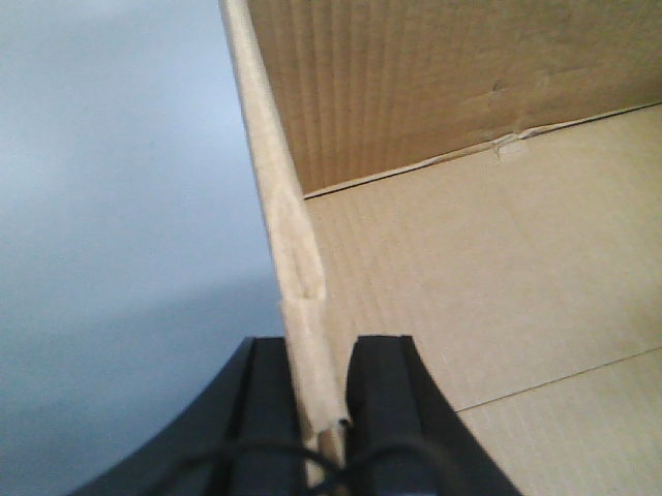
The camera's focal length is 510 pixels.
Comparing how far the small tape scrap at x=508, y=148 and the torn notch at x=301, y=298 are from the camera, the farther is the small tape scrap.
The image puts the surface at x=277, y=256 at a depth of 10 cm.
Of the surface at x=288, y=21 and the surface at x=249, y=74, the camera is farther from the surface at x=288, y=21.
